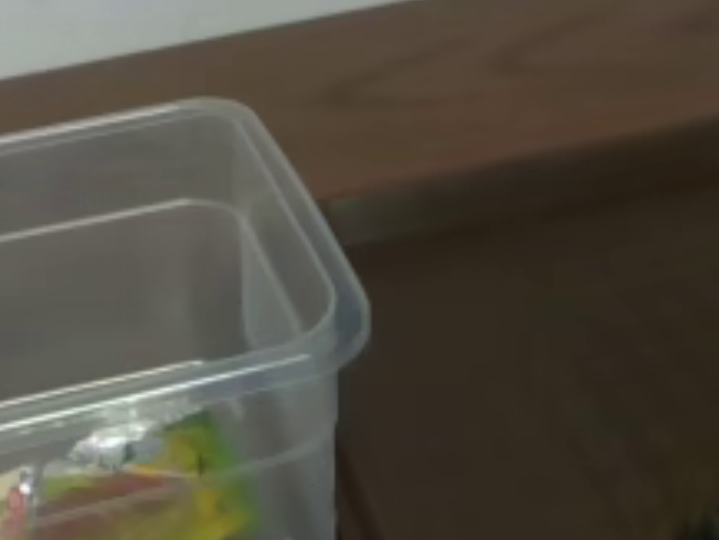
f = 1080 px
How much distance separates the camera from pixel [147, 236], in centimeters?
Its depth is about 34.3 cm.
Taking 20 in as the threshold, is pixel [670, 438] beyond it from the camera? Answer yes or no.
No
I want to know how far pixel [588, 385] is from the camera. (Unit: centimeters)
I'd estimate 36.8 cm.
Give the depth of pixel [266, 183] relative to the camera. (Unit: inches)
About 11.6 in from the camera.
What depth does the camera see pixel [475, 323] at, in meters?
It's 0.395 m away.
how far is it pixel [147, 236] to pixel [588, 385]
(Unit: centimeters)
That's roughly 14.9 cm.
